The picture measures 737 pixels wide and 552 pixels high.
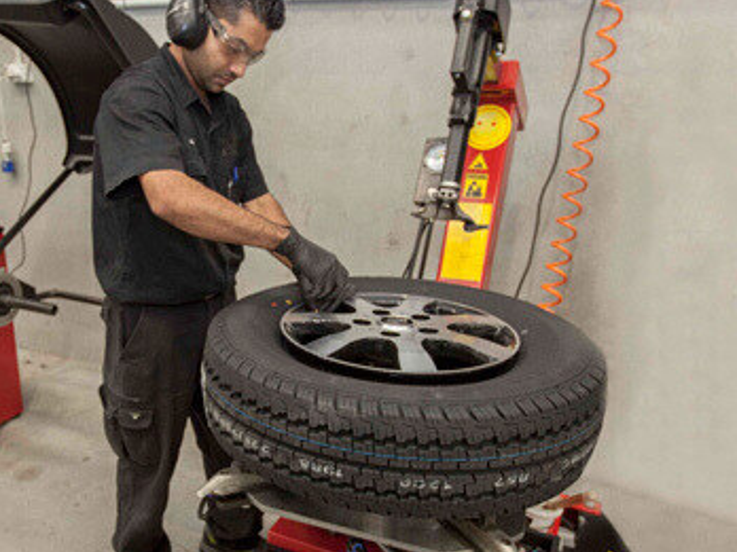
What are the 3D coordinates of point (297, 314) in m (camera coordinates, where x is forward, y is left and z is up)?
(1.20, 0.13, -0.07)

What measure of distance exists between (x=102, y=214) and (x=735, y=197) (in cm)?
164

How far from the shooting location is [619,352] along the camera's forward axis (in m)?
2.23

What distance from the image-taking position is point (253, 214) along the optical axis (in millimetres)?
1263

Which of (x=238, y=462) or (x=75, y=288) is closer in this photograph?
(x=238, y=462)

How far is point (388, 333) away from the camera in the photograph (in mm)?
1183

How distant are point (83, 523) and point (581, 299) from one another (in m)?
1.63

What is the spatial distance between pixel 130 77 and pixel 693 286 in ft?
5.34

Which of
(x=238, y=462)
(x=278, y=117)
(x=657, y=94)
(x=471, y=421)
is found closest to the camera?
(x=471, y=421)

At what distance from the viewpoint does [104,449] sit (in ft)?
7.48

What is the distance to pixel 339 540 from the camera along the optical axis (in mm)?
1173

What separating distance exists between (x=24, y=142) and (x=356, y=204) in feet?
4.86

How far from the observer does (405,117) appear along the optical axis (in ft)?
7.31

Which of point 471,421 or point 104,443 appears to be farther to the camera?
point 104,443

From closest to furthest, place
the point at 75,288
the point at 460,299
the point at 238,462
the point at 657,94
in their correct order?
the point at 238,462
the point at 460,299
the point at 657,94
the point at 75,288

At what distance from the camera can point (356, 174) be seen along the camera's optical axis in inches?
91.8

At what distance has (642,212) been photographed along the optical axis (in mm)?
2103

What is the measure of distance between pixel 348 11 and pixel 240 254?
1000mm

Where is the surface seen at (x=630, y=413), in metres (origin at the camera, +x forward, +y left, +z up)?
(2.25, -0.79, -0.43)

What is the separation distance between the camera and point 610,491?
2.30 m

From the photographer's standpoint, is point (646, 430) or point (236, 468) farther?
point (646, 430)

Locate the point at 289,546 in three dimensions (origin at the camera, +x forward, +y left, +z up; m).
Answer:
(1.18, 0.14, -0.48)

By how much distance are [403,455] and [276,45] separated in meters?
1.80
